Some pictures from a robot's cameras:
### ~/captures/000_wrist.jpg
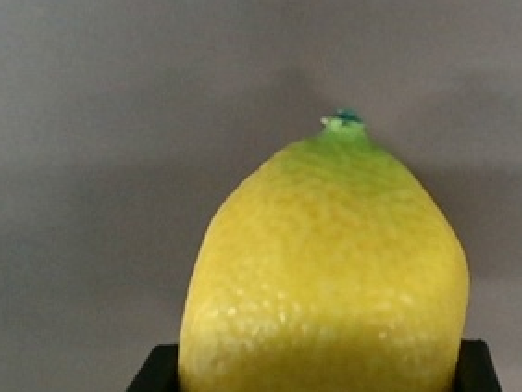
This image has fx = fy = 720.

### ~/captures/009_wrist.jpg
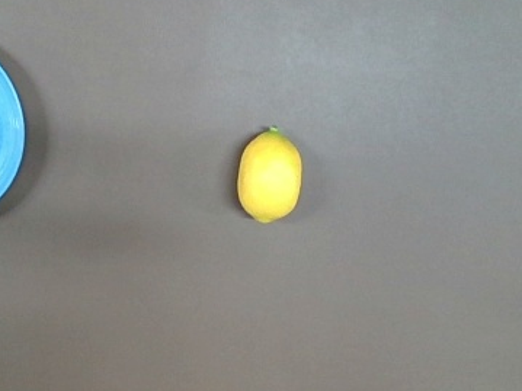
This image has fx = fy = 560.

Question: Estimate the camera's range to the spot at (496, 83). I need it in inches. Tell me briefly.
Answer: Approximately 23.2 in.

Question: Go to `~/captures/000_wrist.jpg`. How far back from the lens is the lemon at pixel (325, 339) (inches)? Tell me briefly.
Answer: The depth is 5.5 in.

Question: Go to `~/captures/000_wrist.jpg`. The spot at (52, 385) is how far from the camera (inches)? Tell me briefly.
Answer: 10.1 in.

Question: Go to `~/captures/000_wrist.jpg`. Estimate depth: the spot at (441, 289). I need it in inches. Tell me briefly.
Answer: Close to 5.9 in.

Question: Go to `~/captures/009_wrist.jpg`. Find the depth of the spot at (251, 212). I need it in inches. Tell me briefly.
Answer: Somewhere near 21.3 in.

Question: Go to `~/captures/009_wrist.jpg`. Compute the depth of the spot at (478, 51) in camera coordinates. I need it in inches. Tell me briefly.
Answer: Depth: 23.0 in.

